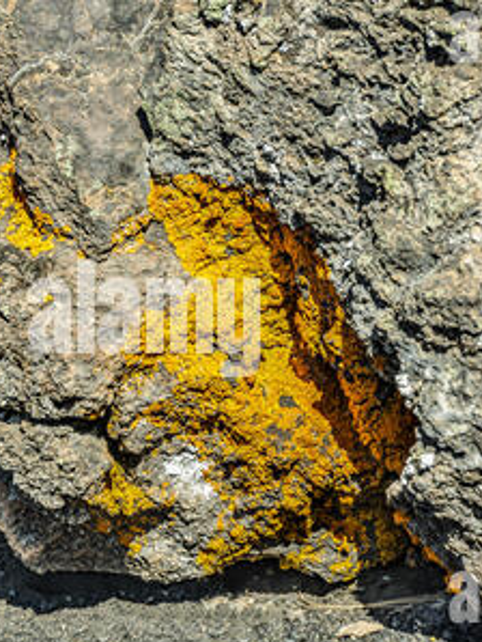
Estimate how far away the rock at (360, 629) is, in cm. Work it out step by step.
Opposite edges: (336, 636), (381, 624)
Actual span ≈ 14.4 cm
Span in pixels = √((381 - 336)² + (636 - 624)²) = 47 px
Focal length ≈ 890 px
Depth = focal length × actual span / span in pixels = 890 × 14.4 / 47 = 272.7 cm
